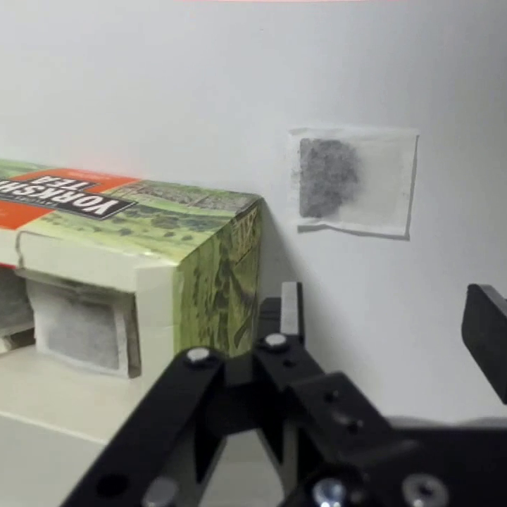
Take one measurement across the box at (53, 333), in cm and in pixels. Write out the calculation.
True size ≈ 17.2 cm
Edges: (53, 167), (53, 430)
Size in the image = 430 − 167 = 263 px
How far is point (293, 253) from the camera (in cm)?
35.4
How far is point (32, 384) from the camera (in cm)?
35.0
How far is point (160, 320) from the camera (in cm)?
24.8
